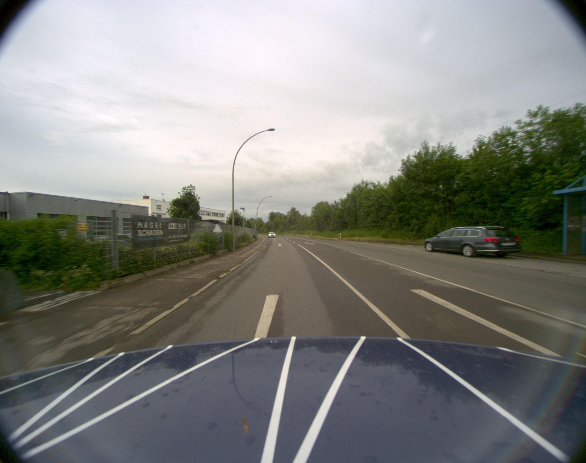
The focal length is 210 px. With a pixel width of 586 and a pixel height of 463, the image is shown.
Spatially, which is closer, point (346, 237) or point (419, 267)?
point (419, 267)

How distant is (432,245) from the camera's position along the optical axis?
12.4 meters

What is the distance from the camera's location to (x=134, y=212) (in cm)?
3485

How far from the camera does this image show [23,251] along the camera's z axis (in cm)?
547

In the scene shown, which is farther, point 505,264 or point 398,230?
point 398,230

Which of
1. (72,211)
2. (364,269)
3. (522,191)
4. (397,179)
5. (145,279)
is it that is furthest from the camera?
(72,211)

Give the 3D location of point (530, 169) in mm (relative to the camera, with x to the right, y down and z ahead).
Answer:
(15382, -4147, 13365)

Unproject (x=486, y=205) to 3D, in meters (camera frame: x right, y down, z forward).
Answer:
(14.27, -2.10, 15.29)

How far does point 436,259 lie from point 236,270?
9.90m

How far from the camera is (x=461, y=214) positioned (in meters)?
17.5

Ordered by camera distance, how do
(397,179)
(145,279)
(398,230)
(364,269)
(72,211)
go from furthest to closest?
1. (72,211)
2. (398,230)
3. (397,179)
4. (364,269)
5. (145,279)

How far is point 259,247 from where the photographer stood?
2251 centimetres

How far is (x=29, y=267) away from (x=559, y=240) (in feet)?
71.7

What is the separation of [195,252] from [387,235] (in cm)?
2149

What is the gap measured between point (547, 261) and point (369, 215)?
21.2m

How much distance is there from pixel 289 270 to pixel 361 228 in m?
25.6

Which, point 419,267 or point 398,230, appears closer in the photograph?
point 419,267

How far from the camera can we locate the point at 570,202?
890 centimetres

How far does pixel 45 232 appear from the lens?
5.78 metres

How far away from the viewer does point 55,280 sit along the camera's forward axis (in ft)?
17.6

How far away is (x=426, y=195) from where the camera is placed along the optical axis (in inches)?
721

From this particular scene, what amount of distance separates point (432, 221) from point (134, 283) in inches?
828

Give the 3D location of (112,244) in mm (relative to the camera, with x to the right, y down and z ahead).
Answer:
(-4937, 297, 5595)
